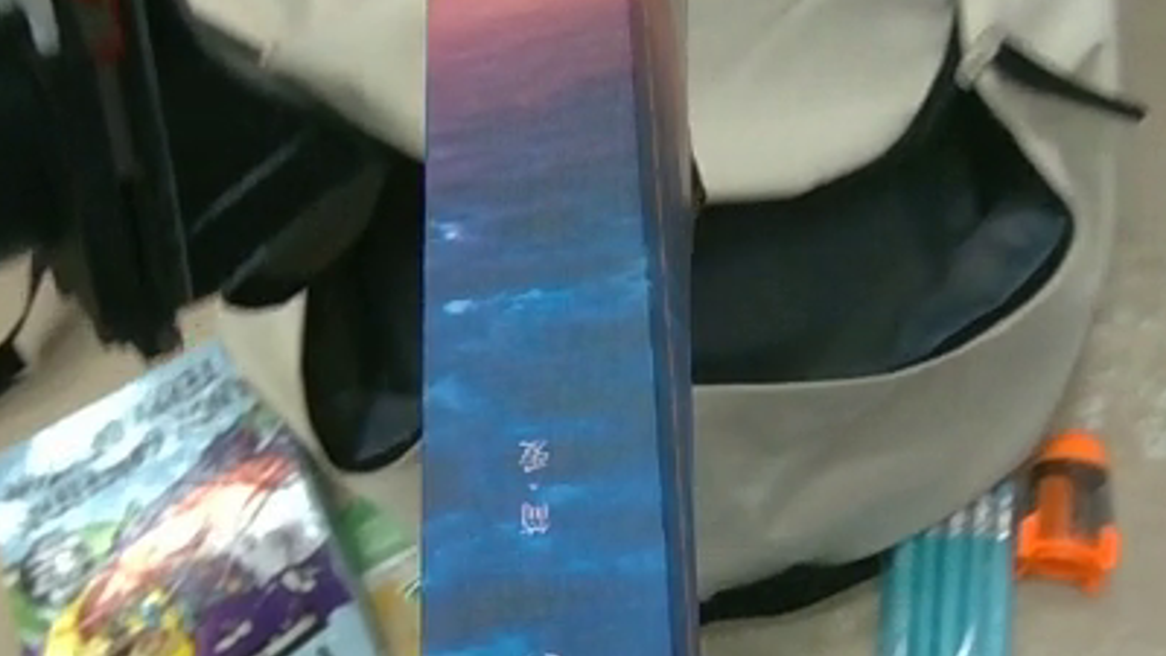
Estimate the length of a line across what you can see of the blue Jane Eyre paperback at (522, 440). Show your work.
Actual size ≈ 2.5 cm
Opposite edges: (424, 440), (689, 440)
Apparent size = 689 - 424 = 265 px
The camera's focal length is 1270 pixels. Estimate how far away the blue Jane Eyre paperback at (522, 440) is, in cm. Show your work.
Depth = focal length · actual size / apparent size = 1270 · 2.5 / 265 = 12.0 cm
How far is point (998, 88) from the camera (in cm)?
39.6
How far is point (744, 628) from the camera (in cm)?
43.8
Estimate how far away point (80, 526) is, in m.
0.497
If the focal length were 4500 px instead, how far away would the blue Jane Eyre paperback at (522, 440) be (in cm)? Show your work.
Depth = focal length · actual size / apparent size = 4500 · 2.5 / 265 = 42.5 cm
